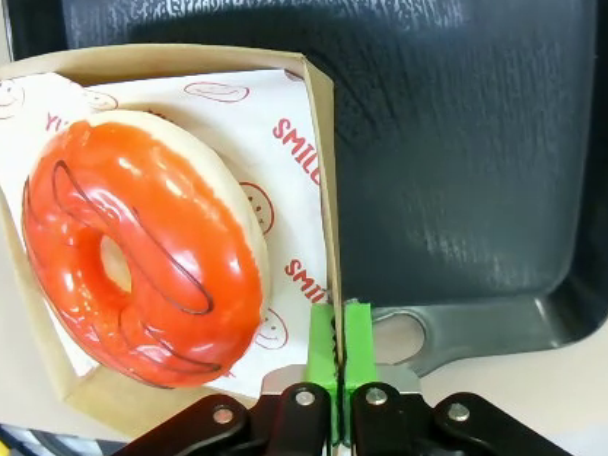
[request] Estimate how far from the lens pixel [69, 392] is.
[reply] Roughly 205 mm.
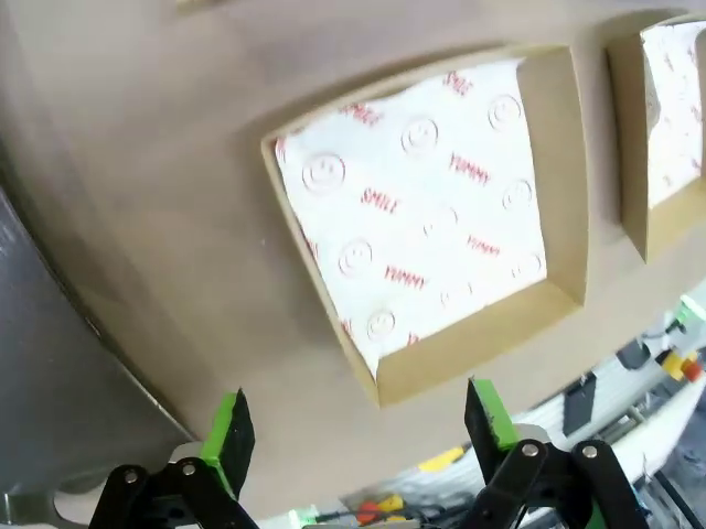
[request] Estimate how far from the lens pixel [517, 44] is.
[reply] Roughly 152 mm.
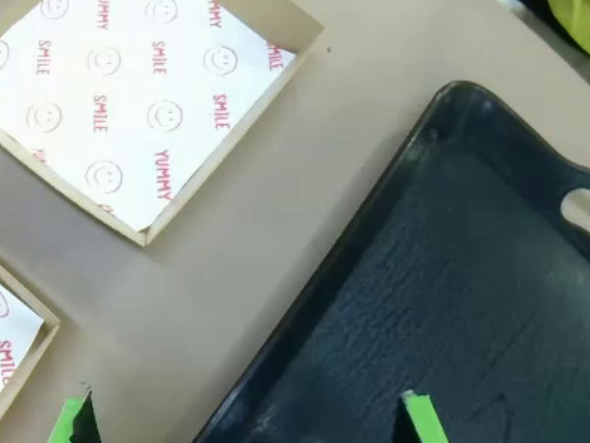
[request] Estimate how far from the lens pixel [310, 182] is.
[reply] Roughly 274 mm.
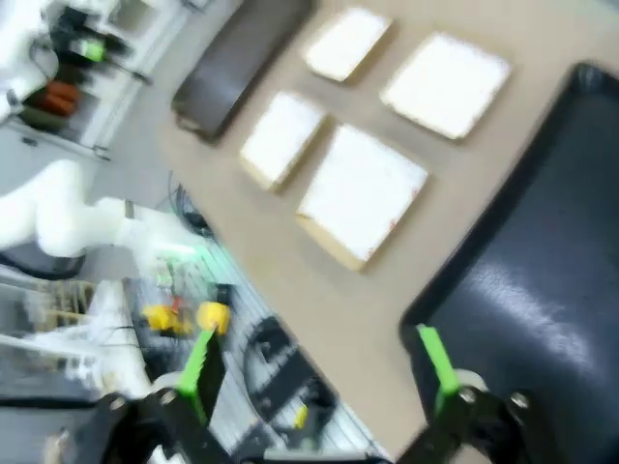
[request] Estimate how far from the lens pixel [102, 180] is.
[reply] Roughly 3518 mm.
